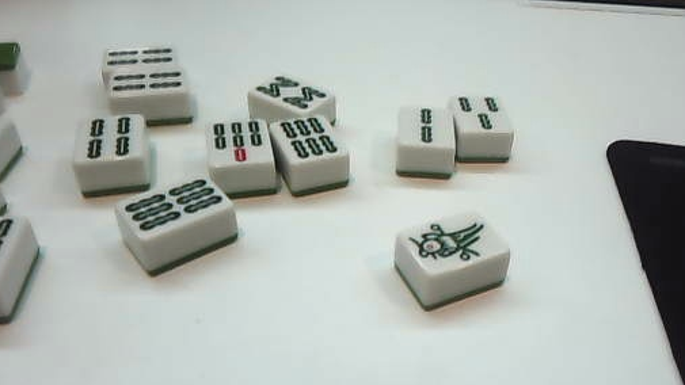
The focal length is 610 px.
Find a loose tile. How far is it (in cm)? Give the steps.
Position in the image: (244, 161)
Opposite edges: (207, 160), (272, 156)
Span in the image = √((272 − 207)² + (160 − 156)²) = 65 px
Physical span ≈ 3.2 cm
Distance from the camera = focal length × physical span / span in the image = 610 × 3.2 / 65 = 30.0 cm
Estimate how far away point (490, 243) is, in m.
0.276
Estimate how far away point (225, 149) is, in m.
0.318
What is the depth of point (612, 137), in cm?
40.0
